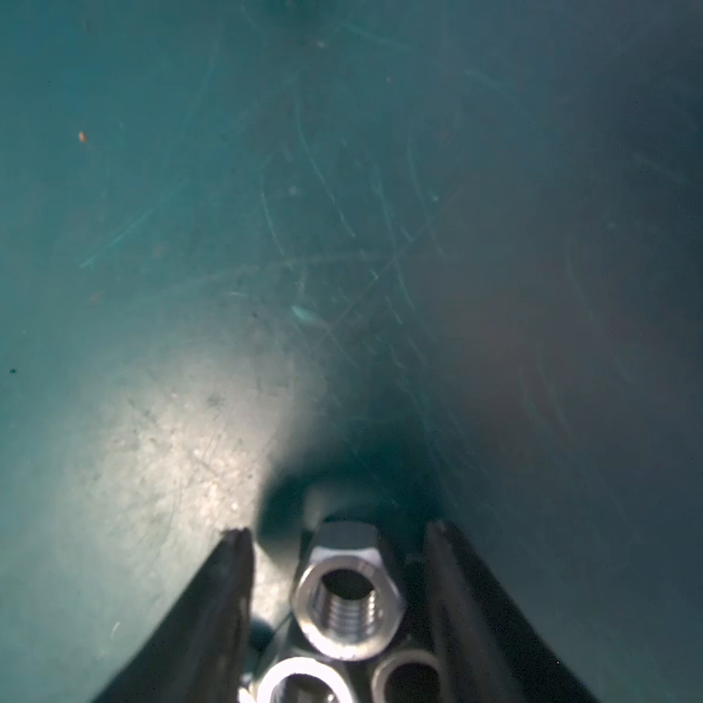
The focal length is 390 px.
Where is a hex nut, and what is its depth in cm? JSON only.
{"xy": [347, 596], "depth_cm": 10.0}
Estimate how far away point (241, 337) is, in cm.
10.2
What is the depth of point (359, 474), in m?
0.100
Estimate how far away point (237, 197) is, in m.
0.100
